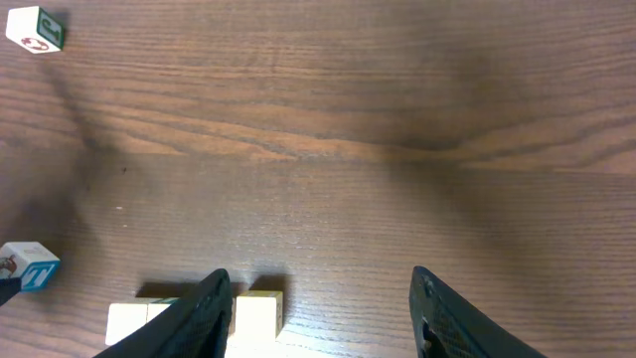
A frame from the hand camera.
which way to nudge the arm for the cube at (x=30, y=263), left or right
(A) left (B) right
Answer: (A) left
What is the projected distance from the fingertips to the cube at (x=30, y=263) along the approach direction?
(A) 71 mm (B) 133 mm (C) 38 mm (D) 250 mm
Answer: (B) 133 mm
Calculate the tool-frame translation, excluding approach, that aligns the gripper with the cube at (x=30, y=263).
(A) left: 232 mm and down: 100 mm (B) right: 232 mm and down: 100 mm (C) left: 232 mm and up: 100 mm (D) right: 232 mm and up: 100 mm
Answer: (A) left: 232 mm and down: 100 mm
